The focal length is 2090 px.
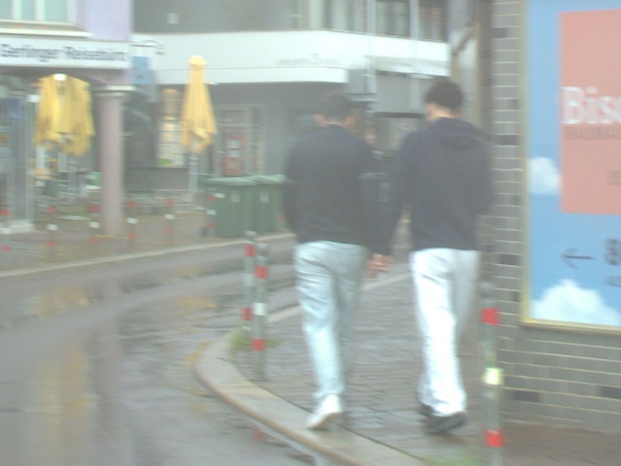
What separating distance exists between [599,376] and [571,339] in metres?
0.28

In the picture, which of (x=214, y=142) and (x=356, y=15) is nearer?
(x=214, y=142)

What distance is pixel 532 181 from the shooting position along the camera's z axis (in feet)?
37.0

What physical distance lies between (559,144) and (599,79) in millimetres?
474

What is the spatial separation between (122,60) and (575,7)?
25928 millimetres

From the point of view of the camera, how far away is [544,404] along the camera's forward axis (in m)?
11.3

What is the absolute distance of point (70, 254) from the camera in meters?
29.9

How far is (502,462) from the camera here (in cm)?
959

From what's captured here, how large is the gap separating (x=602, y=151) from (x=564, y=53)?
23.0 inches

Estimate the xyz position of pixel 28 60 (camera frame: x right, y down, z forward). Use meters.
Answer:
(-4.69, -2.87, 34.87)

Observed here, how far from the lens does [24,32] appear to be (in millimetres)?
34525

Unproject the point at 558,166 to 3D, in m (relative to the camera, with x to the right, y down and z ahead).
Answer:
(1.33, -0.35, 11.15)

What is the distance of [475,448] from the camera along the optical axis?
9508mm

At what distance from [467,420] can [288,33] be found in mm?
45735

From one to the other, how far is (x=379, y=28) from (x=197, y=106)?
568 cm

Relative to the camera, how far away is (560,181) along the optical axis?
11.2 meters

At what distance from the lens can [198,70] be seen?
189ft

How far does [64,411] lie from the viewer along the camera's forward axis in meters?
12.4

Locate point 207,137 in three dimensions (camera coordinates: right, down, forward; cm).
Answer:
(-241, -221, 4876)
